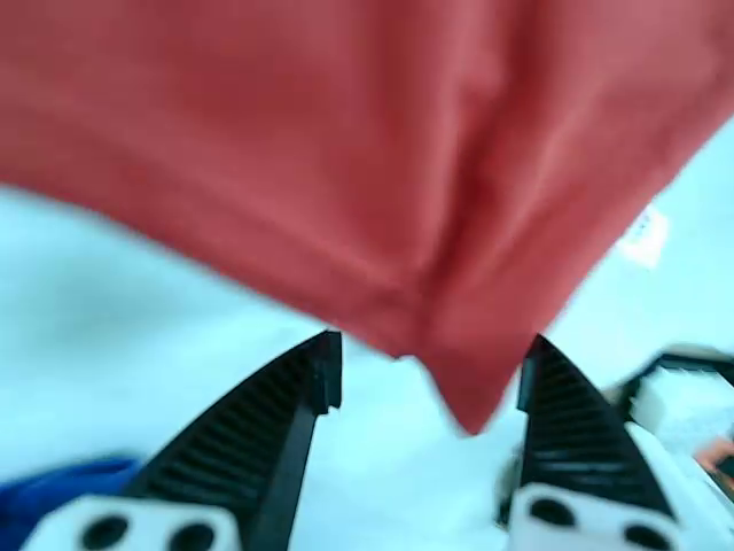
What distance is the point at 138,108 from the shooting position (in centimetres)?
10.3

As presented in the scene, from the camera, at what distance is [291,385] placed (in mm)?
109

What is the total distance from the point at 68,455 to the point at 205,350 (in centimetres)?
5.6

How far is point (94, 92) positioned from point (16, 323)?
0.060m

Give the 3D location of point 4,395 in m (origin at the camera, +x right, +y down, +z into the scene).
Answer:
(-0.095, 0.031, 0.135)

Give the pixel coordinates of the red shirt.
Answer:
(460, 380)

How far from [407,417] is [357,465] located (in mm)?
31

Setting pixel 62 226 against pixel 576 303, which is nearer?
pixel 62 226

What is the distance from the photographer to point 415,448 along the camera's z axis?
21.0 cm

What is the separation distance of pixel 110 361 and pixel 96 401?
0.016 metres

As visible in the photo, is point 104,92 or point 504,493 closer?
point 104,92

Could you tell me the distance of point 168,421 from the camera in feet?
0.520

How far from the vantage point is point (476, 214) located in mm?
133

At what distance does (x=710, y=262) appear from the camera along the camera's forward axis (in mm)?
190

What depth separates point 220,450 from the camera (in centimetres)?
9.0

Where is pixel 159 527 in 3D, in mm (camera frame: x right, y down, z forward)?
(-28, 35, 72)

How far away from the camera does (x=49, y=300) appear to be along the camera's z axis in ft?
0.398

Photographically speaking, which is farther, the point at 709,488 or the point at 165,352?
the point at 709,488
